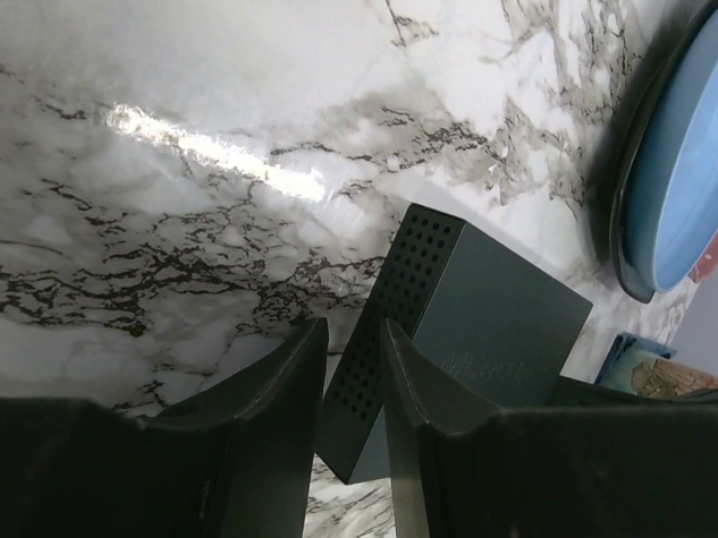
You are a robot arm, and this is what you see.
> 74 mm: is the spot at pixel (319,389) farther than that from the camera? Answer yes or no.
yes
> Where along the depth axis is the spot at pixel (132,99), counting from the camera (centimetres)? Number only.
9.4
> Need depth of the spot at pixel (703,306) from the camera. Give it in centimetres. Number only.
62.5
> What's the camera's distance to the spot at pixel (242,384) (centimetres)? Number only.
9.0
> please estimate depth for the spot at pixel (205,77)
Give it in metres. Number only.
0.102
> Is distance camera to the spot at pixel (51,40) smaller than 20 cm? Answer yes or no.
yes
